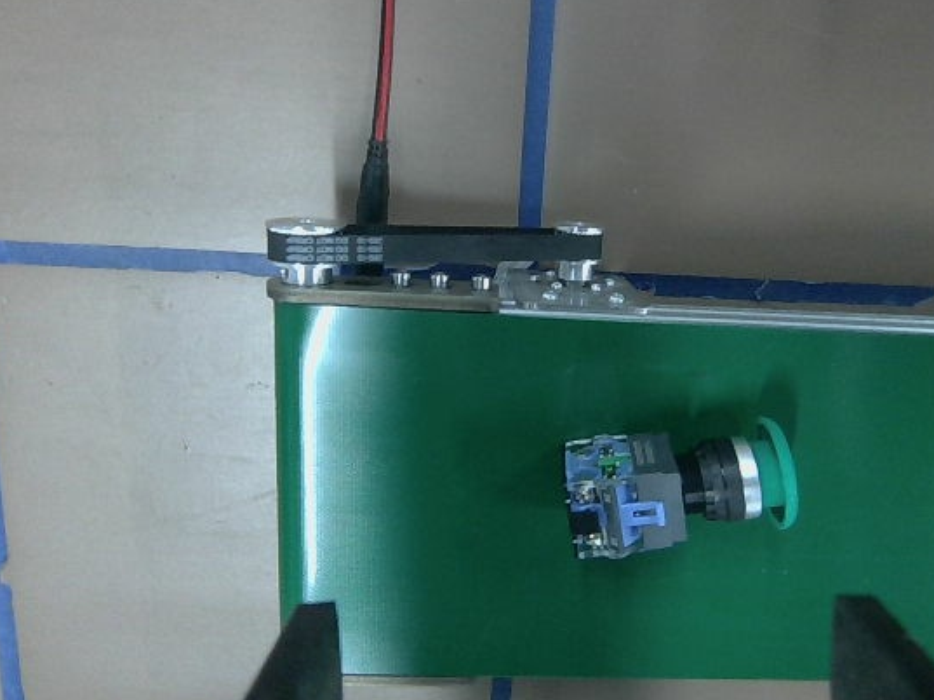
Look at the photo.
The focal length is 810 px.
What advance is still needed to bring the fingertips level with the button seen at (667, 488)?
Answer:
Roughly 11.6 cm ahead of the tips.
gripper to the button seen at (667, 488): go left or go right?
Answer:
Right.
